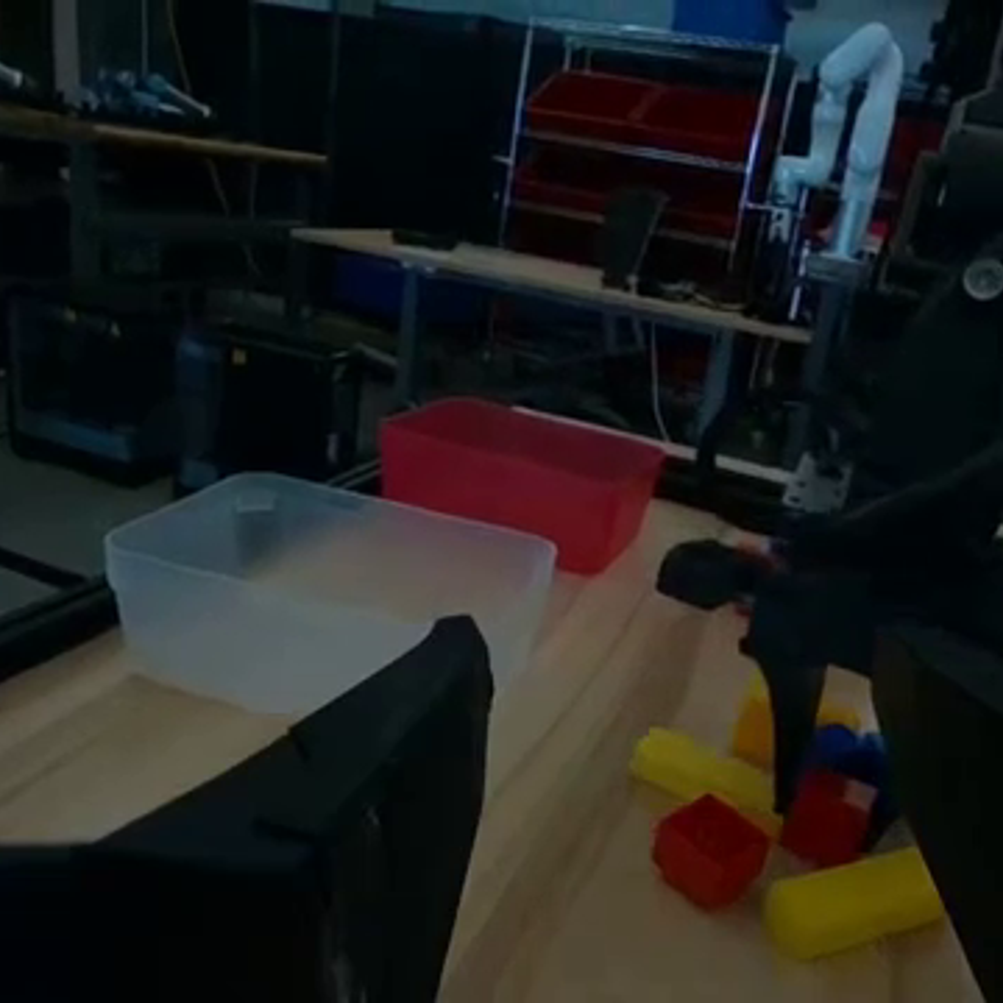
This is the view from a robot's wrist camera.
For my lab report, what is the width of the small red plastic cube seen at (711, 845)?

4.2 centimetres

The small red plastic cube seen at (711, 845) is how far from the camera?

33.9 centimetres

